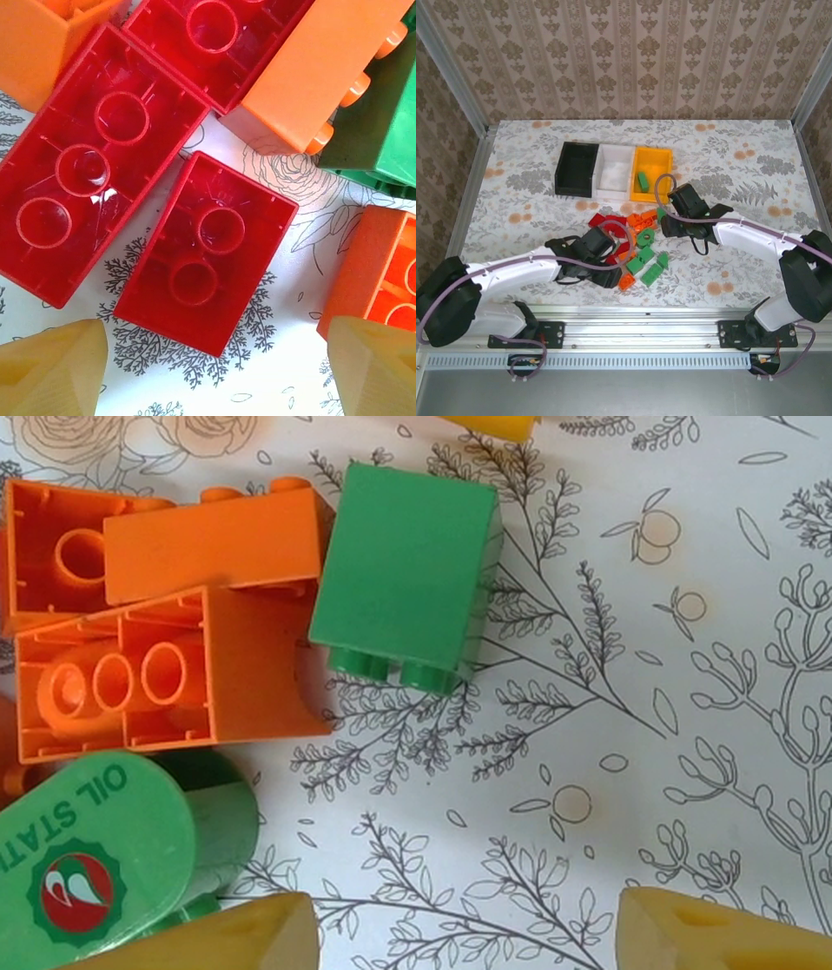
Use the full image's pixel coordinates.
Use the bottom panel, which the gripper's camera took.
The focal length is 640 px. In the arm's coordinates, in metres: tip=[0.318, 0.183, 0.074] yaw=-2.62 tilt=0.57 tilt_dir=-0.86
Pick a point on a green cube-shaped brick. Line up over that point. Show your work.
Green cube-shaped brick: pixel (407, 571)
Going straight down, the gripper lands at: (495, 855)
Error right in the picture ≈ -0.014 m
Error up in the picture ≈ 0.061 m
Picture right, in the arm's axes = (cos(yaw), sin(yaw)) = (cos(-2.62), sin(-2.62)) = (-0.867, -0.498)
Picture up, in the arm's axes = (-sin(yaw), cos(yaw)) = (0.498, -0.867)
Move = error right * picture right + error up * picture up = -0.014 * (-0.867, -0.498) + 0.061 * (0.498, -0.867) = (0.043, -0.046) m
Target = tip + move = (0.318, 0.183) + (0.043, -0.046) = (0.361, 0.137) m
Length of the move = sqrt(0.043^2 + (-0.046)^2) = 0.063 m
Lined up before the move (within 0.02 m)? 0.063 >= 0.02, so no
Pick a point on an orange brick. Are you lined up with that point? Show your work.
Orange brick: pixel (211, 547)
Going straight down, the gripper lands at: (495, 855)
Error right in the picture ≈ -0.056 m
Error up in the picture ≈ 0.068 m
Picture right, in the arm's axes = (cos(yaw), sin(yaw)) = (cos(-2.62), sin(-2.62)) = (-0.867, -0.498)
Picture up, in the arm's axes = (-sin(yaw), cos(yaw)) = (0.498, -0.867)
Move = error right * picture right + error up * picture up = -0.056 * (-0.867, -0.498) + 0.068 * (0.498, -0.867) = (0.082, -0.031) m
Target = tip + move = (0.318, 0.183) + (0.082, -0.031) = (0.400, 0.152) m
Length of the move = sqrt(0.082^2 + (-0.031)^2) = 0.088 m
Lined up (within 0.02 m)? 0.088 >= 0.02, so no
